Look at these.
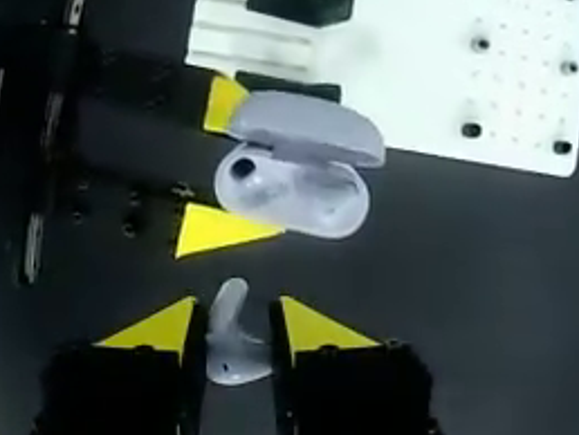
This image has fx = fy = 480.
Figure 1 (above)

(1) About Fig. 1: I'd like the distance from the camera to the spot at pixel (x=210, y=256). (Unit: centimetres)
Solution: 32.6
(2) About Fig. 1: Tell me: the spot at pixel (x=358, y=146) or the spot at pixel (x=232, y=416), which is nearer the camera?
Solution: spot at pixel (x=358, y=146)
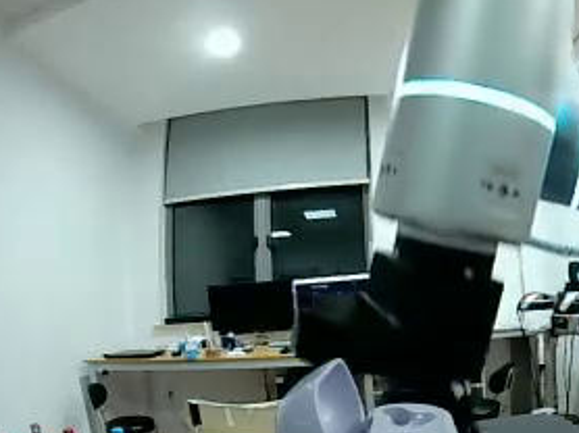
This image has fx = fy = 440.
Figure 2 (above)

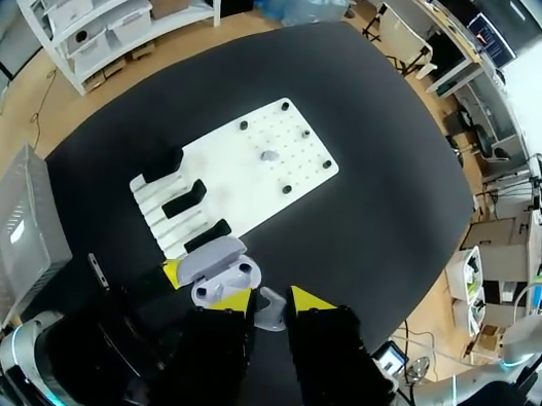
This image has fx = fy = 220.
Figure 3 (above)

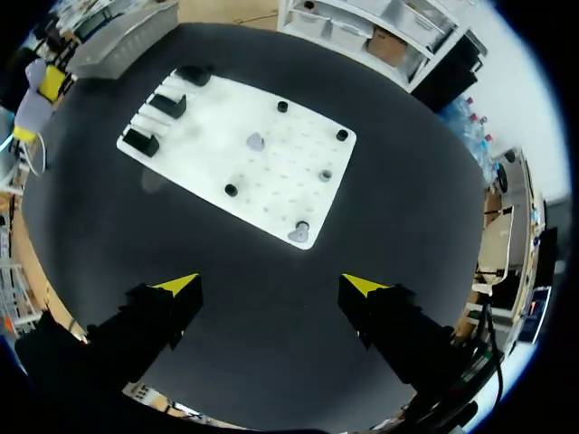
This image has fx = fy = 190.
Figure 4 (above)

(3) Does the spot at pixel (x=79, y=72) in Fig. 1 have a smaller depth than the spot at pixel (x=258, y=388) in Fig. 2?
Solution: yes
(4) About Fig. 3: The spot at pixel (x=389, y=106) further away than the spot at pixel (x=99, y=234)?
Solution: yes
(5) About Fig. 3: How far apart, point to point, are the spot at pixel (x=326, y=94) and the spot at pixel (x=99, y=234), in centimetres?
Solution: 47.0
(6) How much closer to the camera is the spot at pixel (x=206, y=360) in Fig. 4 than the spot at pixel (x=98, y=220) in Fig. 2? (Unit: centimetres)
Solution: 275.0
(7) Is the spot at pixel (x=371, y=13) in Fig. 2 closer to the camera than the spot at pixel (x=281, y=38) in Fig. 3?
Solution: no
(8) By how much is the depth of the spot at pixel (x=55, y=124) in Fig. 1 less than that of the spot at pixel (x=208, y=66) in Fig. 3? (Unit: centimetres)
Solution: 19.2
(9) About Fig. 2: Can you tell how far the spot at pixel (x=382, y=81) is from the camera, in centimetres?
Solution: 292.4
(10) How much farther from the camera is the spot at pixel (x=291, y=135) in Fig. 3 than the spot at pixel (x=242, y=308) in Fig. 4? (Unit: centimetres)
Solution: 15.3
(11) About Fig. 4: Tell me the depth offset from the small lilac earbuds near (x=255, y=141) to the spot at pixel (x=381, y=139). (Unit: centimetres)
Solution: 5.2
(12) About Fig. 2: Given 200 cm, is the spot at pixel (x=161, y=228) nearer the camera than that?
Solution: no
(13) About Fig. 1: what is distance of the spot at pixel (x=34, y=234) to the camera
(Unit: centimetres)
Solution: 16.6
